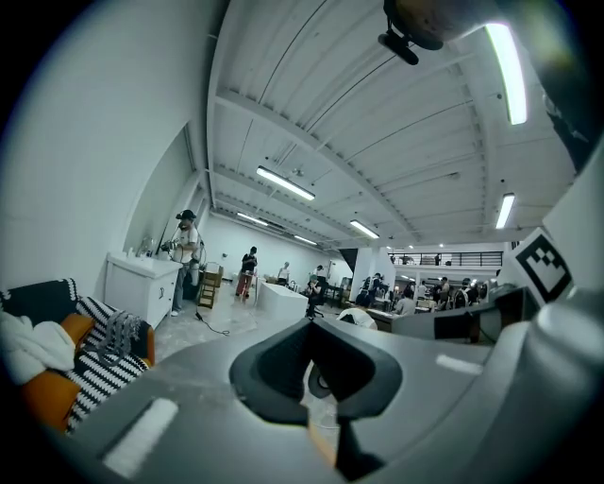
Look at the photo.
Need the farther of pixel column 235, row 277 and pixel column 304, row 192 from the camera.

Pixel column 235, row 277

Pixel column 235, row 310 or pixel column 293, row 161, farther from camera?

Pixel column 235, row 310

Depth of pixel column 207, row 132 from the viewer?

1.58 metres

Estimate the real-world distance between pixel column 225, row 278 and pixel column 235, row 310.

2.05 metres

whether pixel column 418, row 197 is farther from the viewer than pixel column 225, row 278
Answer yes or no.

No

